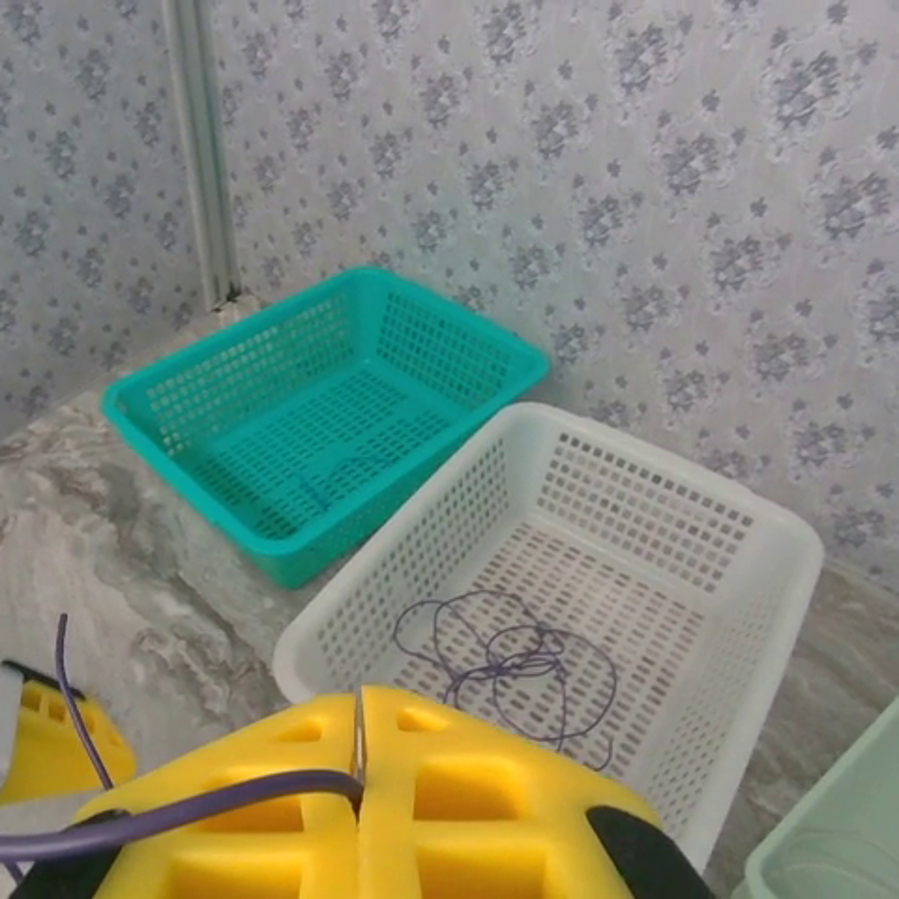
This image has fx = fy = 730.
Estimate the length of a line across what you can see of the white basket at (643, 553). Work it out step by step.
True span ≈ 27.0 cm
Edges: (376, 533), (772, 696)
Apparent span = √((772 - 376)² + (696 - 533)²) = 428 px
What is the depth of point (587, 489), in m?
0.64
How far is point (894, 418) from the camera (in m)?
0.57
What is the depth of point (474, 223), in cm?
71.4
